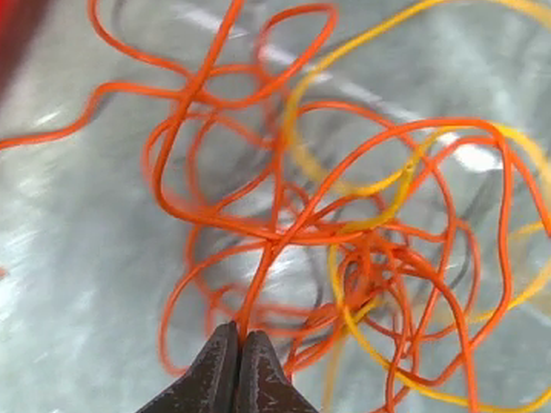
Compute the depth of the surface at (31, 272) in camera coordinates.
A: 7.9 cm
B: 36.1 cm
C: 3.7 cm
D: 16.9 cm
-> D
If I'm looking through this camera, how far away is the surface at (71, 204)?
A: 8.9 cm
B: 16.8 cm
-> B
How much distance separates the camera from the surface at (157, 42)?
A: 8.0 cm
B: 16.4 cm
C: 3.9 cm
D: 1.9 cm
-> B
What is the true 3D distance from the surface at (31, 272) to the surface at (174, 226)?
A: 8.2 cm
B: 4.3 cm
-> B
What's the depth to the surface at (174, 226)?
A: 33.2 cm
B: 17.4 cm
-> B
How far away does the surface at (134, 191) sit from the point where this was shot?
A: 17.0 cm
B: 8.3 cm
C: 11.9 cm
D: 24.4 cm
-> A
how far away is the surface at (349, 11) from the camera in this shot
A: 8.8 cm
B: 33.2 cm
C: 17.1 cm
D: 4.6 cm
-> C
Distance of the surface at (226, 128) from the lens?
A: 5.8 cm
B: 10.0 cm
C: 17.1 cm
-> C
